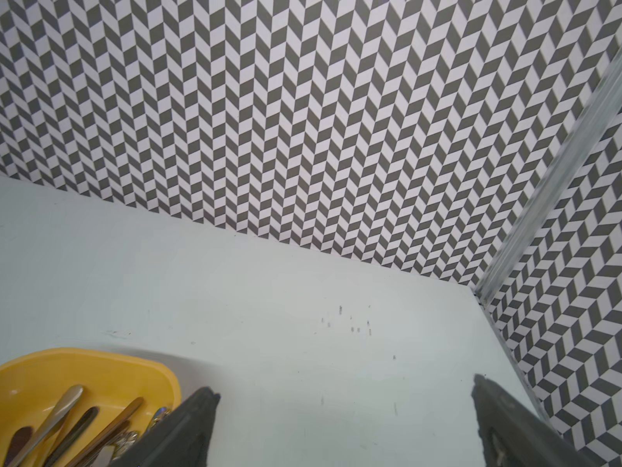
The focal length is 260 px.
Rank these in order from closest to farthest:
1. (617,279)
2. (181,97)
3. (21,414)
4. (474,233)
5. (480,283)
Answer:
(21,414)
(617,279)
(181,97)
(474,233)
(480,283)

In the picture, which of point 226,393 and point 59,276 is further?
point 59,276

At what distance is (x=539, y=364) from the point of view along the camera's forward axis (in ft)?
1.472

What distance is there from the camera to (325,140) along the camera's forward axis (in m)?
0.503

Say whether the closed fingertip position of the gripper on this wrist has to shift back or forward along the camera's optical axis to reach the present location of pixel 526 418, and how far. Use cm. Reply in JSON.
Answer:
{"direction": "back", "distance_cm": 3.0}

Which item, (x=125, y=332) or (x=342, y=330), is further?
(x=342, y=330)

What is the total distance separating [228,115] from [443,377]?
1.841 feet

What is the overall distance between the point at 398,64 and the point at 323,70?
0.122m

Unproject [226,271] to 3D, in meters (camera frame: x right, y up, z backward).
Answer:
(-0.155, -0.068, -0.495)

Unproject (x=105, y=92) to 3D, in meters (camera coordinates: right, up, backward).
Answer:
(-0.373, 0.238, -0.513)

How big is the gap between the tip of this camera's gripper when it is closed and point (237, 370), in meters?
0.293

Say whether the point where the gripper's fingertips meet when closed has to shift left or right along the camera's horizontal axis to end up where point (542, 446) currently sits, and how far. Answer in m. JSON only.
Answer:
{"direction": "right", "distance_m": 0.046}

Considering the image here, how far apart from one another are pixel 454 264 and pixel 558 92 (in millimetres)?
343

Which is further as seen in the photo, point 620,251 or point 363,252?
point 363,252

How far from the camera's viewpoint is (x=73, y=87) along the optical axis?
1.691 ft

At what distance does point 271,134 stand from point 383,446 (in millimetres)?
492

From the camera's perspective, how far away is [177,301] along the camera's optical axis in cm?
41.9

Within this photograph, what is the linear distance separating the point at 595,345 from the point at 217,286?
60.4cm

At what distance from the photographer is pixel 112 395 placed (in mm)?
275

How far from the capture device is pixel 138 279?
440 millimetres

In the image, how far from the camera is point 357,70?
443mm

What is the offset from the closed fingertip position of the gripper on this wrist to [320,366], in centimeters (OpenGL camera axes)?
(0.8, -12.5, -27.7)

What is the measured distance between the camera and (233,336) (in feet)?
1.260

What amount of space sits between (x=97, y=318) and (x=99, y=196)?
0.350m

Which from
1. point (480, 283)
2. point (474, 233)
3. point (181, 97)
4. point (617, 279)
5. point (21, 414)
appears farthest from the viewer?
point (480, 283)

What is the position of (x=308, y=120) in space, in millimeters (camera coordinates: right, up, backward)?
(-1, 193, -492)

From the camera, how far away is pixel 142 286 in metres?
0.429
